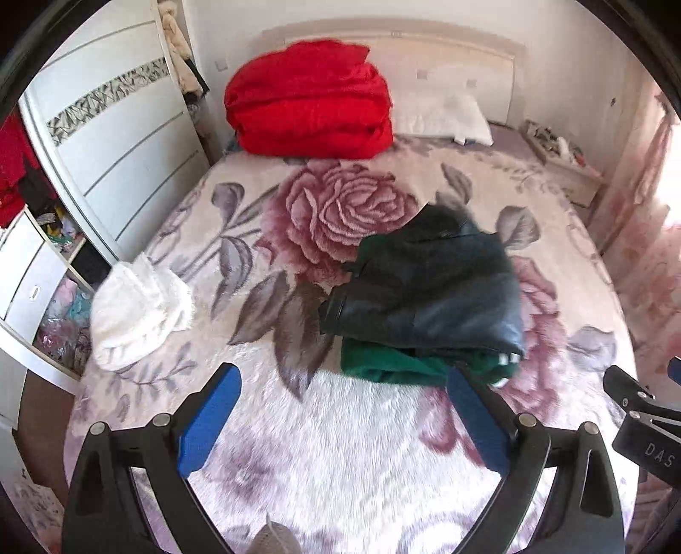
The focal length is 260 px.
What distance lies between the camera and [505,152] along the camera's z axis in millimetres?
881

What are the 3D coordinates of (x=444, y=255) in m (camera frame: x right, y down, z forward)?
(0.153, -0.053, 0.364)

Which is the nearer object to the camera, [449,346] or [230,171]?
[449,346]

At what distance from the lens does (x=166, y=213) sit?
4.248ft

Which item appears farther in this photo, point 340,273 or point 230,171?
point 230,171

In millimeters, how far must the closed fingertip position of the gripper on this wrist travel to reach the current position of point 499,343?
277

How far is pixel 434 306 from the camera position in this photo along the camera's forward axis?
1.051 feet

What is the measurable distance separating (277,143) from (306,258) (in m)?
0.554

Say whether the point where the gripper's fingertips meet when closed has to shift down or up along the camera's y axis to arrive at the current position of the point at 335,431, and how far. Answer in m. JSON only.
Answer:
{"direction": "down", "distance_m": 0.185}

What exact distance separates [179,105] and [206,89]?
23.0 centimetres

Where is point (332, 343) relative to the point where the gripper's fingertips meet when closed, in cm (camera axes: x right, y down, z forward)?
(-1.5, 5.7, 32.9)

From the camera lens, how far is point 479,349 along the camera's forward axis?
0.334 meters

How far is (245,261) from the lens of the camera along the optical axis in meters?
0.594

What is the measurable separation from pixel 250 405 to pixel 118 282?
0.465 metres

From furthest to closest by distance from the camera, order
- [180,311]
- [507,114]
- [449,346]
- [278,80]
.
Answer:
[507,114] → [278,80] → [180,311] → [449,346]

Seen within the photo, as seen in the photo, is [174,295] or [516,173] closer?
[174,295]

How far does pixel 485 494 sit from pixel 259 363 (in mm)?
455

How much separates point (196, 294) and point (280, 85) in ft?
2.369

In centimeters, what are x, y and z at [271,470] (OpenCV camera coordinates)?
(-11.1, 28.5, 33.8)

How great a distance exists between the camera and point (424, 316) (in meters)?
0.317

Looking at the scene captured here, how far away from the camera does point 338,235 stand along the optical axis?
24.33 inches

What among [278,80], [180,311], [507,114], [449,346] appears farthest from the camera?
[507,114]

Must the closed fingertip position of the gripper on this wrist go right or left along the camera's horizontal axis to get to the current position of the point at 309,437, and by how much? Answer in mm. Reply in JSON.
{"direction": "left", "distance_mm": 50}

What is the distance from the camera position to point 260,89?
2.230ft

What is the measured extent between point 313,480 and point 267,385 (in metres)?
0.182

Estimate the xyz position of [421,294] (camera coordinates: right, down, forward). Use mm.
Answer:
(108, 4, 343)

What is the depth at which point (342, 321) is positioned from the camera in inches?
13.18
